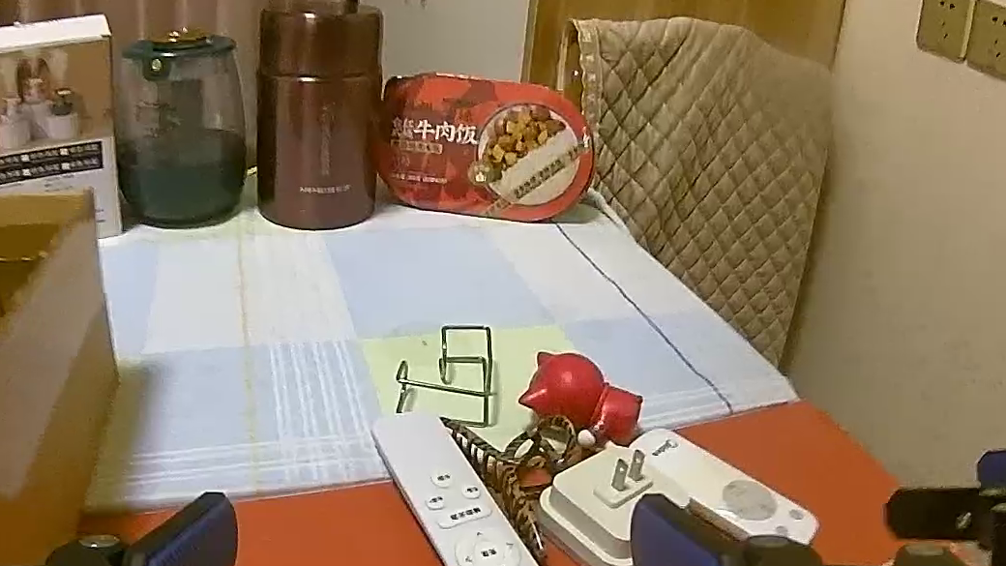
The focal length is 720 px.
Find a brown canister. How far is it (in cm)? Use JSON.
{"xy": [320, 121], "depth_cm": 59.5}
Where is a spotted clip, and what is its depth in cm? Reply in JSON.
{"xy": [514, 479], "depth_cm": 35.4}
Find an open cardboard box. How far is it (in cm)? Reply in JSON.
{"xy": [1, 343], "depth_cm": 23.0}
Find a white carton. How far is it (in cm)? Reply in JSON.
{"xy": [35, 121], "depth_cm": 50.8}
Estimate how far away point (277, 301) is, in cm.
52.4
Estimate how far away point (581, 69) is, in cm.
72.3
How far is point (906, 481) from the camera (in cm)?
85.0
